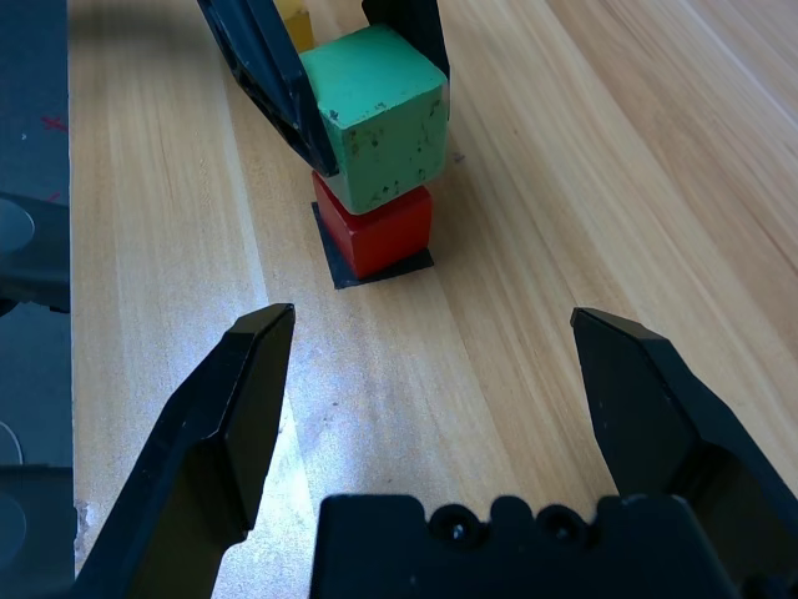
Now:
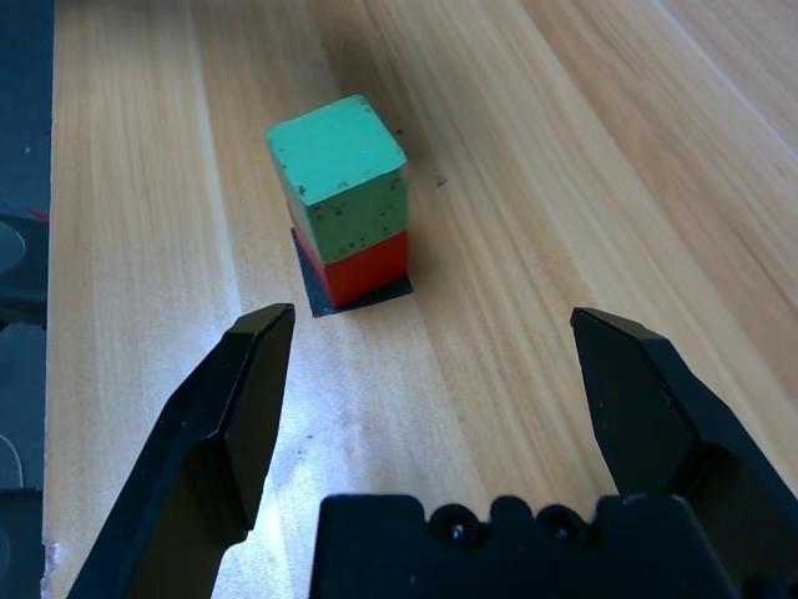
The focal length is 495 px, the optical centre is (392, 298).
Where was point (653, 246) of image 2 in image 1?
[669, 222]
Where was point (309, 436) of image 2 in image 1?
[334, 403]
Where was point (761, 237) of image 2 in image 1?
[773, 214]
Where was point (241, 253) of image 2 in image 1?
[262, 227]
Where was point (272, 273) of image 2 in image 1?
[293, 246]
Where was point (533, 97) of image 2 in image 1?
[548, 77]
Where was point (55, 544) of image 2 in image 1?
[87, 507]
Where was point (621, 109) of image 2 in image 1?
[635, 89]
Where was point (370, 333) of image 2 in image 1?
[393, 304]
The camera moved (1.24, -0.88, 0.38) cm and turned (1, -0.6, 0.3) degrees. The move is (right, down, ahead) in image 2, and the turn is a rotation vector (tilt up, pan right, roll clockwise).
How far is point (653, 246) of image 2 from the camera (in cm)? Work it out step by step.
Same point in image 1: (669, 222)
Lens distortion: small
With the camera's turn undone = (669, 222) rotated by (-1, 0.6, -0.3) degrees = (675, 229)
Disparity in x = 675 - 653 = 22 px
Pixels from centre = 675 - 392 = 283 px
Depth = (focal length · move right - pixels from centre · move ahead) / disparity = (495 · 1.24 - 283 · 0.38) / 22 = (613.8 - 107.54) / 22 = 506.26 / 22 = 23.0 cm
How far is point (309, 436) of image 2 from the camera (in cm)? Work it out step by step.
Same point in image 1: (334, 403)
Lens distortion: small
With the camera's turn undone = (334, 403) rotated by (-1, 0.6, -0.3) degrees = (340, 412)
Disparity in x = 340 - 309 = 31 px
Pixels from centre = 340 - 392 = -52 px
Depth = (focal length · move right - pixels from centre · move ahead) / disparity = (495 · 1.24 - (-52) · 0.38) / 31 = (613.8 - (-19.76)) / 31 = 633.56 / 31 = 20.4 cm
